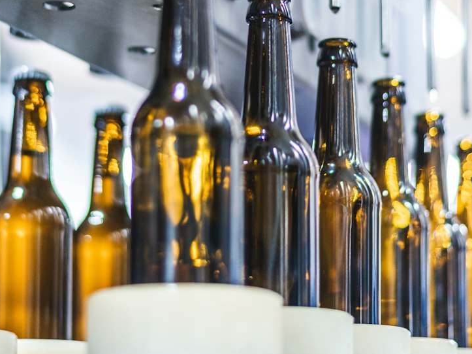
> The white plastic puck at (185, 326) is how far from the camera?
I'd estimate 105.8 centimeters.
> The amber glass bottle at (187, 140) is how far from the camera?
I'd estimate 111.0 centimeters.
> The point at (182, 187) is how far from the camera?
I'd estimate 110.2 centimeters.
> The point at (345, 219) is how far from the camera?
I'd estimate 135.2 centimeters.
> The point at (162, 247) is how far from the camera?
I'd estimate 109.3 centimeters.
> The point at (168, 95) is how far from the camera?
I'd estimate 112.0 centimeters.
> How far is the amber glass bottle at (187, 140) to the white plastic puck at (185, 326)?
They're about 10.6 centimeters apart.
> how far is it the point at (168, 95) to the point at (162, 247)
Around 8.4 centimeters, point to point.
